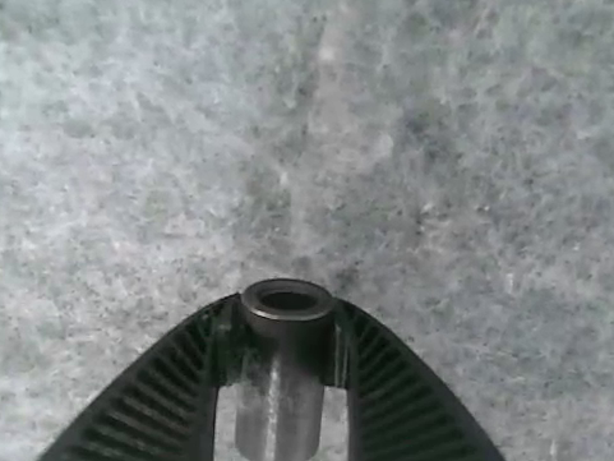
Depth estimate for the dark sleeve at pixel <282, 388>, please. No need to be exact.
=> about 5 inches
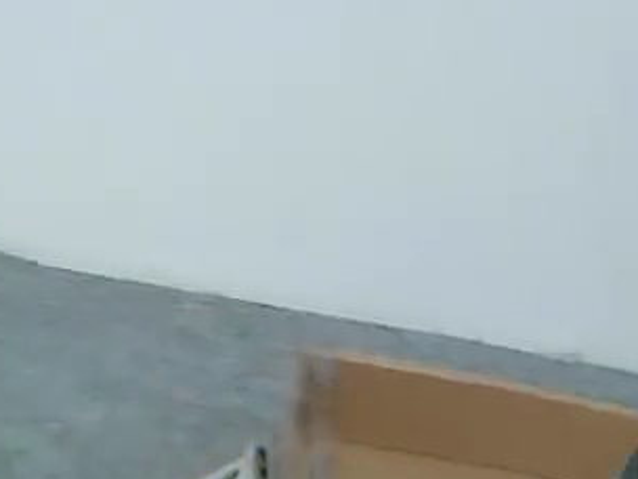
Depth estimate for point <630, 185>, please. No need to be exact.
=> about 20 inches
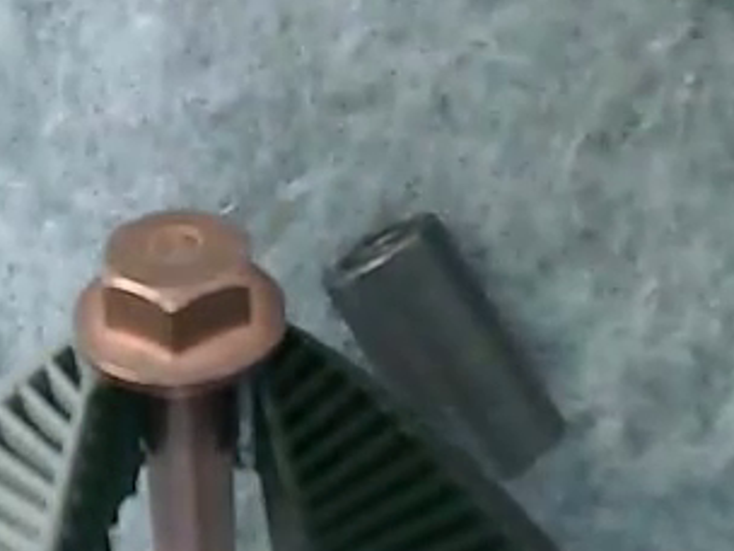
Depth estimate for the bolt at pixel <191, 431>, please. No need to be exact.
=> about 4 inches
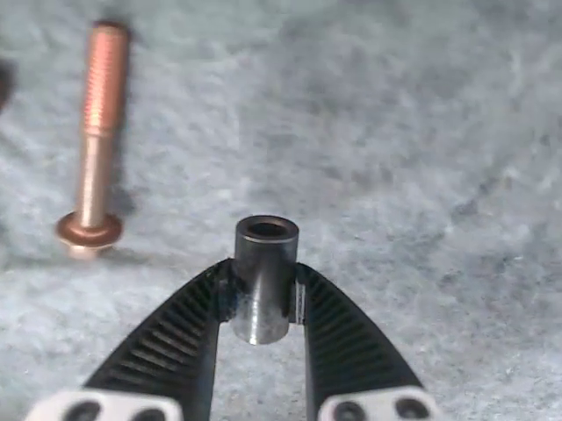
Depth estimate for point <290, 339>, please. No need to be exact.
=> about 7 inches
